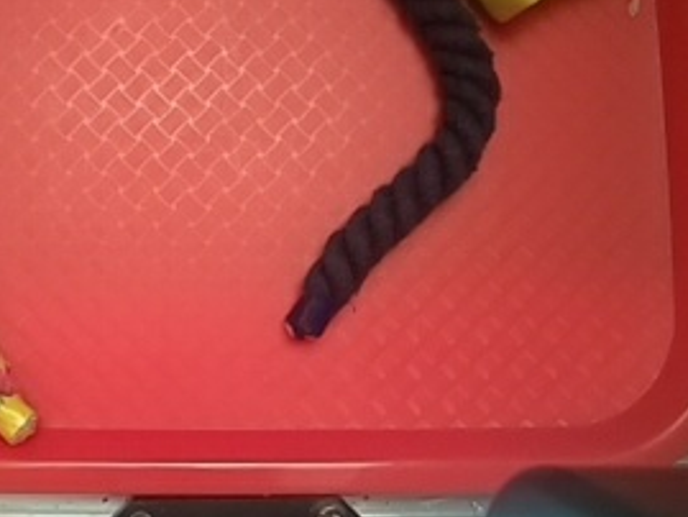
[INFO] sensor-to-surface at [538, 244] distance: 12 inches.
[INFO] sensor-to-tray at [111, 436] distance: 11 inches.
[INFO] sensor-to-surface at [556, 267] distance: 12 inches.
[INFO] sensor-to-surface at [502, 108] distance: 12 inches.
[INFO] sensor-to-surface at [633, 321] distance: 13 inches.
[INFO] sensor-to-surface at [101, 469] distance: 10 inches.
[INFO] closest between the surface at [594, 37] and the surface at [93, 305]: The surface at [93, 305].
